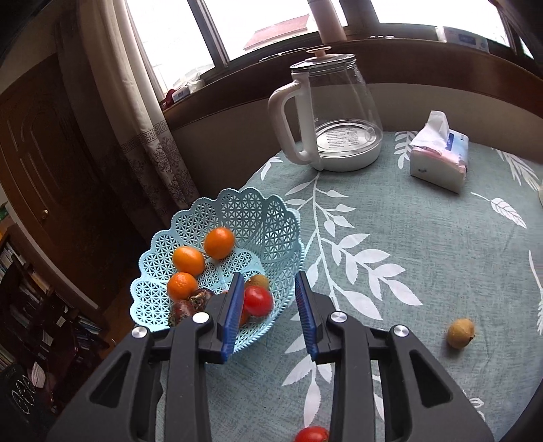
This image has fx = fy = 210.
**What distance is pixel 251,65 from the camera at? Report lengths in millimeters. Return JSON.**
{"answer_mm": 476}

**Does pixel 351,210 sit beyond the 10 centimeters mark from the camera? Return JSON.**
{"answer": true}

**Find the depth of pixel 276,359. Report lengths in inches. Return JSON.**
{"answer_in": 6.5}

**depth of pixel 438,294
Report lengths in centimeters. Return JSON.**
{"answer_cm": 14.6}

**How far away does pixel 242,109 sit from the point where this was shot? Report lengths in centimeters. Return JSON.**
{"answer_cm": 60.6}

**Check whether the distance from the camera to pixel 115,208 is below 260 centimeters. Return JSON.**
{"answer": true}

